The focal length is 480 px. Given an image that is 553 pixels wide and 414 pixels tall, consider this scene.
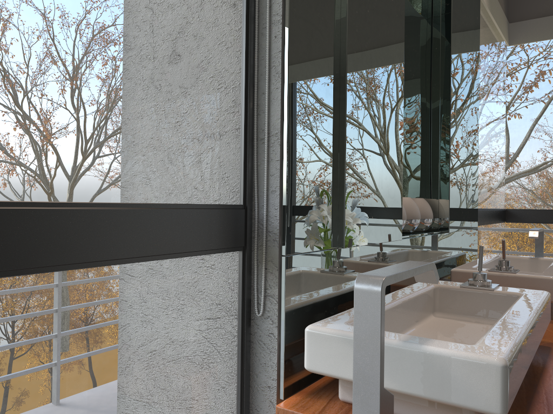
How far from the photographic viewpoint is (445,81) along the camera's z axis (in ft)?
6.31

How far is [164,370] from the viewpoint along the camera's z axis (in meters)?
4.42

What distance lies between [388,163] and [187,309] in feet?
13.1

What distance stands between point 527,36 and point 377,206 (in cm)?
257

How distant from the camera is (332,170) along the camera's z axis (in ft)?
3.65

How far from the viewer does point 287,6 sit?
956 millimetres

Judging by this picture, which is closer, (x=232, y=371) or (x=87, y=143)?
(x=232, y=371)

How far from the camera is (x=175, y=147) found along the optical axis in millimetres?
5399

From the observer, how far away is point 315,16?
104cm

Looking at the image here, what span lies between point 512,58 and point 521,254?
9.78ft

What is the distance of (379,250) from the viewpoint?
1.36 metres

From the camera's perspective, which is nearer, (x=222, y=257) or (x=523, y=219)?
(x=523, y=219)

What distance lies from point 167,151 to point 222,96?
870 millimetres

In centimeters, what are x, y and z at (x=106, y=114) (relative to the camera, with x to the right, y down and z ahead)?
(-669, -346, 1885)

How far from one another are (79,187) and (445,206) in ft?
6.90

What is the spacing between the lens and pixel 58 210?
2.10 feet

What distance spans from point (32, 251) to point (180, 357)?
173 inches

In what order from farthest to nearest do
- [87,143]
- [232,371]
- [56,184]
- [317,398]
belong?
[87,143] > [232,371] > [56,184] > [317,398]

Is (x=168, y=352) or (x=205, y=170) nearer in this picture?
(x=168, y=352)

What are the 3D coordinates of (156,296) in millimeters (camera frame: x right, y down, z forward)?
(-1257, 990, 5033)

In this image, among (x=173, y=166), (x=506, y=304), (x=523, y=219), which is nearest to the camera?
(x=506, y=304)

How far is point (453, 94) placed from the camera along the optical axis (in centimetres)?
195

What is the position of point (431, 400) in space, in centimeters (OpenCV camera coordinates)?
(25, 32, 77)
